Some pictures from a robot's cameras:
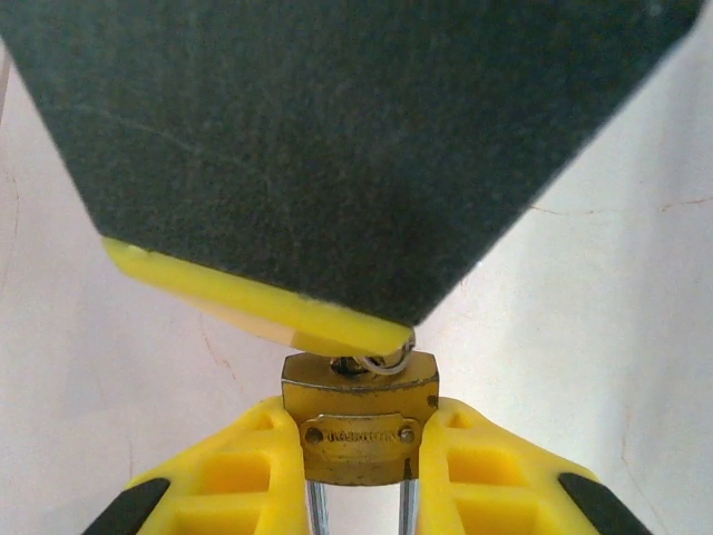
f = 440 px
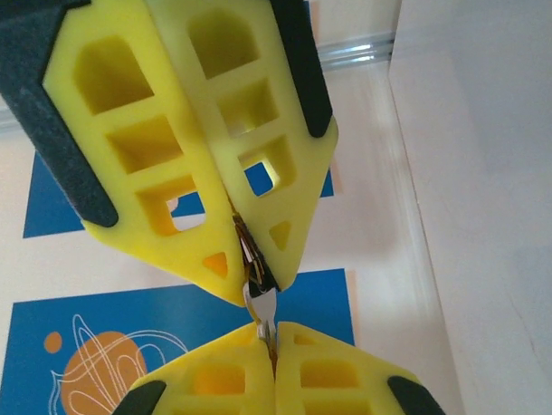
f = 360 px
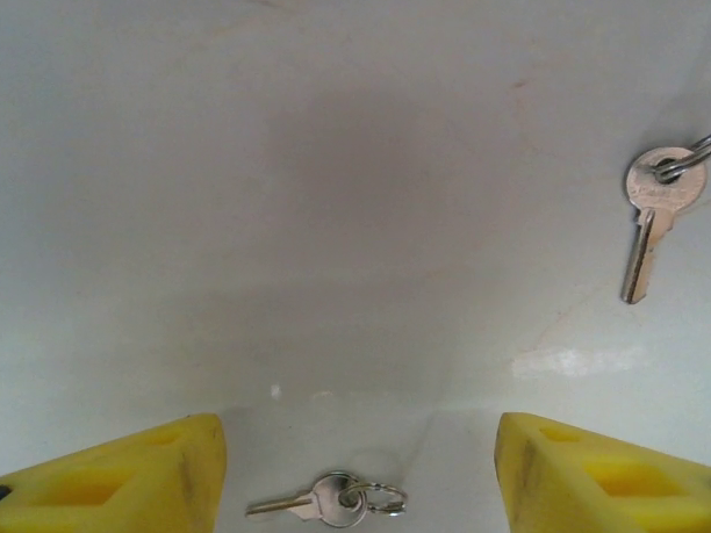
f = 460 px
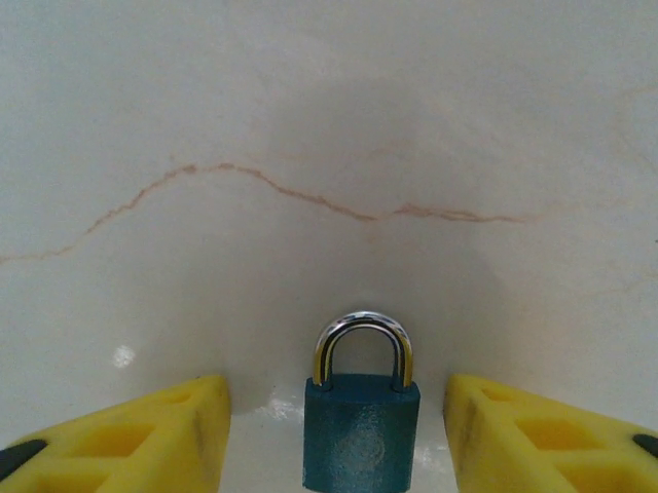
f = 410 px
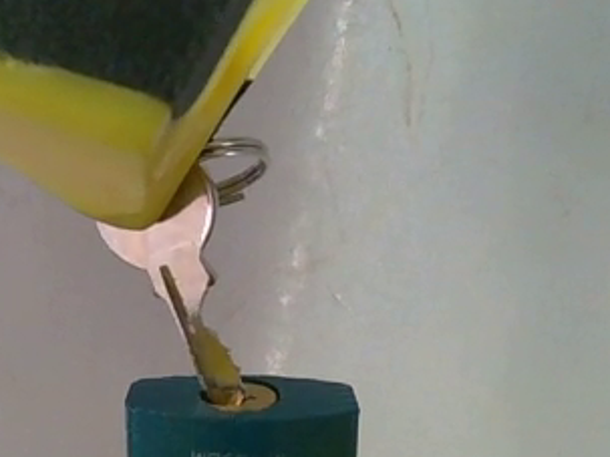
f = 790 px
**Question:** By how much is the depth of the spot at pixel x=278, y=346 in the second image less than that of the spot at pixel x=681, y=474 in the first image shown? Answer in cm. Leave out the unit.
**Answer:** 7.6

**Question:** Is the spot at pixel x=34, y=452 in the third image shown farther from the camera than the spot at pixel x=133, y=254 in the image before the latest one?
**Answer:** yes

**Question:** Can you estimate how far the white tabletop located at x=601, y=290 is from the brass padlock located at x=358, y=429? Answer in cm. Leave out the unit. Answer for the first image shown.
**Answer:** 13.2

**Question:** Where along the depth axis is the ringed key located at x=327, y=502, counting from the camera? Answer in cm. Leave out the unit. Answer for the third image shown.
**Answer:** 11.3

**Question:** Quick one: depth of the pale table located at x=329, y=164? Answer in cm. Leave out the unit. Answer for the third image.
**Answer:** 9.3

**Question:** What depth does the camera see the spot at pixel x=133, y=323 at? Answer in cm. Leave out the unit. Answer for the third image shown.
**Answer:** 10.0

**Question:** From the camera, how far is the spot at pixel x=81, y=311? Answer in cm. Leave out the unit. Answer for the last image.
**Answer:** 21.5

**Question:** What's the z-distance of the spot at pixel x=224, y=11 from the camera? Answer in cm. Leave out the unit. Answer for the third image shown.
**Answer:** 8.5

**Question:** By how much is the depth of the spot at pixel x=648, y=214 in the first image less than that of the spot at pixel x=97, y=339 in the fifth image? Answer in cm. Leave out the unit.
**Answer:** 4.8

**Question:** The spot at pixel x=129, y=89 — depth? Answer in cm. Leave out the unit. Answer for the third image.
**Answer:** 8.8

